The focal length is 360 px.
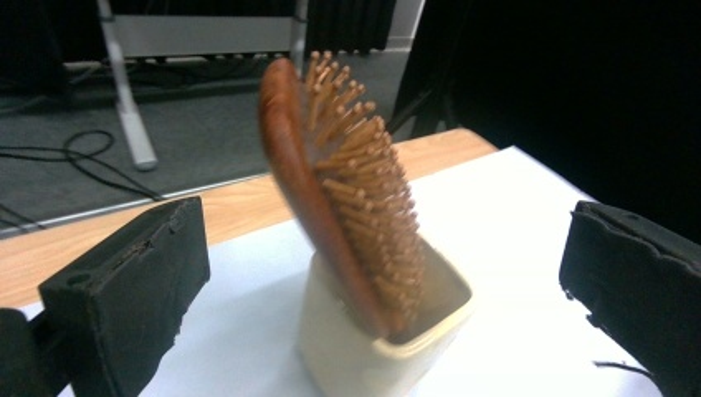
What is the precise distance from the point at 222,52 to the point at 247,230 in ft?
4.681

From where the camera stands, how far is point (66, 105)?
1483 millimetres

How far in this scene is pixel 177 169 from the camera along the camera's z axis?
1327mm

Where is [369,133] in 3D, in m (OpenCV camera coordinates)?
(0.007, -0.024, 0.130)

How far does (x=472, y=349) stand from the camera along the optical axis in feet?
1.009

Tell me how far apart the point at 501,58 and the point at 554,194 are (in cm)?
91.4

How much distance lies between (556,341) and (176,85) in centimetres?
188.1

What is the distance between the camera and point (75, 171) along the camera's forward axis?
1241 millimetres

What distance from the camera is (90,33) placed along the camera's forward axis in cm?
144.8

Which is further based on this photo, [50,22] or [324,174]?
[50,22]

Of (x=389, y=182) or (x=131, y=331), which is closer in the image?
(x=131, y=331)

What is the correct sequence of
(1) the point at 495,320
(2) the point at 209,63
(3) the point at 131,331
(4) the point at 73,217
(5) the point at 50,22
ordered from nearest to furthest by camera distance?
(3) the point at 131,331 < (1) the point at 495,320 < (4) the point at 73,217 < (5) the point at 50,22 < (2) the point at 209,63

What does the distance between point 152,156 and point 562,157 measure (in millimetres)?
1376

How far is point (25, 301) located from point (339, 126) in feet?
1.044

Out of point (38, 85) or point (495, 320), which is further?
point (38, 85)

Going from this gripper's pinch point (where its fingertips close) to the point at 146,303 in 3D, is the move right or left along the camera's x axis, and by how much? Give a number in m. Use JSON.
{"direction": "left", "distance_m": 0.047}

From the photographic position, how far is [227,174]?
1358 mm

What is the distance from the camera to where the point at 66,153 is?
1.289 metres

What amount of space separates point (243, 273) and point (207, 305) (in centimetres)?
4.1

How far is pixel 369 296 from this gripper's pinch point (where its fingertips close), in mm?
47

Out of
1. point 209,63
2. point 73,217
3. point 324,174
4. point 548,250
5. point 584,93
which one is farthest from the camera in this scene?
point 209,63

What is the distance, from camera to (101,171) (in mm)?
1260

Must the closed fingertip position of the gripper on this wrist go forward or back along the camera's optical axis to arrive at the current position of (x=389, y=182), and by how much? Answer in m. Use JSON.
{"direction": "forward", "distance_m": 0.019}

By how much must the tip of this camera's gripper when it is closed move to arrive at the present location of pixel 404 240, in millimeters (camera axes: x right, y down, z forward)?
(12, 10, 34)

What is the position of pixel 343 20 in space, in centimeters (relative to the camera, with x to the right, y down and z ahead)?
(-4.6, -107.3, 215.4)

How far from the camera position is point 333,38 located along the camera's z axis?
2.216 meters

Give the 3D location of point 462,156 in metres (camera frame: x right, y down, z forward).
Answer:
(0.178, -0.068, 0.573)
